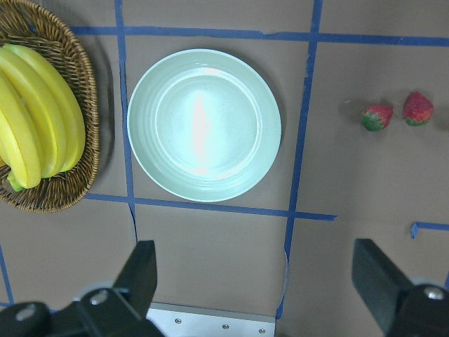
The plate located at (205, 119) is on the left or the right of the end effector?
left
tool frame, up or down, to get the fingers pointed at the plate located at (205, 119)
up
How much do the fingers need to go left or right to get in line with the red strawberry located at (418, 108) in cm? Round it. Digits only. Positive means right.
20
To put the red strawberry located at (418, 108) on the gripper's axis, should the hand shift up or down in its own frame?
up
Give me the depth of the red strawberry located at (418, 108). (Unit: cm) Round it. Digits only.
38
